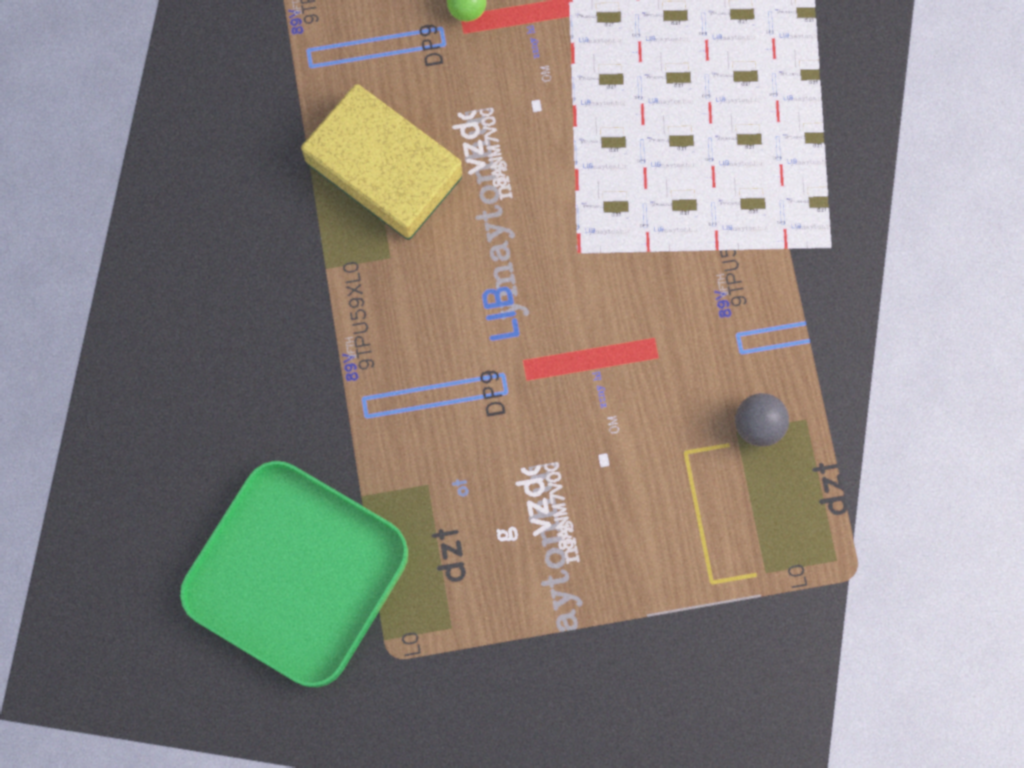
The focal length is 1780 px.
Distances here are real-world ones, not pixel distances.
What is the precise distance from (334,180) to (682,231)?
0.957 feet

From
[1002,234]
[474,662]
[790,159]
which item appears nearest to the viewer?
[474,662]

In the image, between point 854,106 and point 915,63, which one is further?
point 915,63

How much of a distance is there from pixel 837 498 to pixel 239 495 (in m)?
0.477

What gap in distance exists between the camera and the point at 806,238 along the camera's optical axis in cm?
147.3

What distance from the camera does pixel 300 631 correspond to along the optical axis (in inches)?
54.96

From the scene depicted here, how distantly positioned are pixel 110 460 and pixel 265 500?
0.131 meters

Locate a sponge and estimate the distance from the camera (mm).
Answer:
(382, 162), 1452 mm

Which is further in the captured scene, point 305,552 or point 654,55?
point 654,55

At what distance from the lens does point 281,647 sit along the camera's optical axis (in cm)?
139.3

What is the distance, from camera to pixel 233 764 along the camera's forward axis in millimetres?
2089

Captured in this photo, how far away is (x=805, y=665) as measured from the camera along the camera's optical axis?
1391mm

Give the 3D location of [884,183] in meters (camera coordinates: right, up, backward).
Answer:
(0.312, 0.168, -1.485)

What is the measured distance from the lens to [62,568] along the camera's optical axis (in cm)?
141.2

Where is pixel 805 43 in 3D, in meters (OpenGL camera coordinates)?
(0.250, 0.290, -1.514)

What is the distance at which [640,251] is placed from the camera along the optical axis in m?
1.471

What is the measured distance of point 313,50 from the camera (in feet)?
4.972

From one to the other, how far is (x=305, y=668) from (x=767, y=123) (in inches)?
23.27
